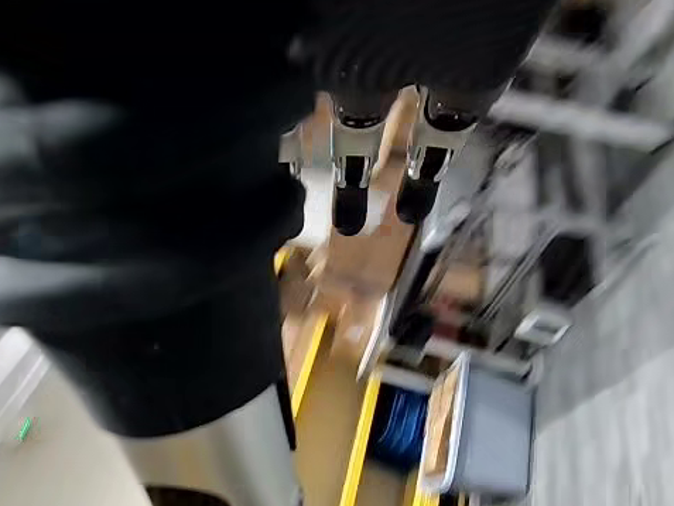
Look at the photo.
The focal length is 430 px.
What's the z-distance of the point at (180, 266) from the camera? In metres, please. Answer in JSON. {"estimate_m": 0.058}
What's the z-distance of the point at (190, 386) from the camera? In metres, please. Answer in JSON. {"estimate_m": 0.066}
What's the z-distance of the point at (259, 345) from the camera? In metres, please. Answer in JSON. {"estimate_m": 0.070}
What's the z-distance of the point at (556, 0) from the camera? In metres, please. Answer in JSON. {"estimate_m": 0.068}
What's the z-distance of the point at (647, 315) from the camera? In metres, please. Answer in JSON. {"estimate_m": 1.144}
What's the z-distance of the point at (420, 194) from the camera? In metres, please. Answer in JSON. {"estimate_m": 0.186}
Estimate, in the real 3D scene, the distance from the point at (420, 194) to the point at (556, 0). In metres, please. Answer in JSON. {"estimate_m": 0.119}
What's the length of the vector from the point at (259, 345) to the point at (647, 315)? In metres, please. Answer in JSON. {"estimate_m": 1.368}
